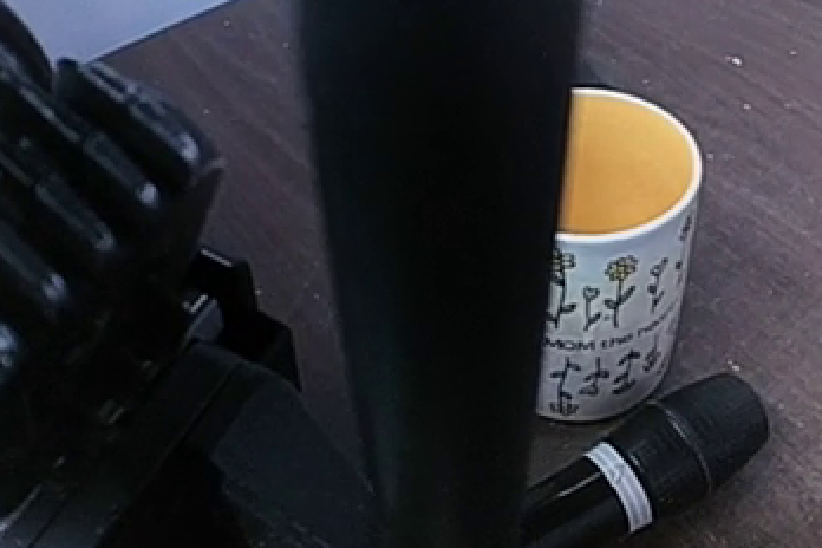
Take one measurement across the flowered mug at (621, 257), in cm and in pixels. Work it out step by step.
True size: about 13.3 cm
Endpoints: (602, 415), (641, 99)
Size in the image = sqrt((641 - 602)^2 + (415 - 99)^2) = 318 px
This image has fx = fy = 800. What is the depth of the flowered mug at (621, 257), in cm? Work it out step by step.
Distance = focal length * true size / size in the image = 800 * 13.3 / 318 = 33.5 cm
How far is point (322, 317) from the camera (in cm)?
40.0
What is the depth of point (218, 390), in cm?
12.4
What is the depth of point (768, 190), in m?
0.439
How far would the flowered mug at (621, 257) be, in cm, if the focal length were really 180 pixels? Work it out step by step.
Distance = focal length * true size / size in the image = 180 * 13.3 / 318 = 7.5 cm
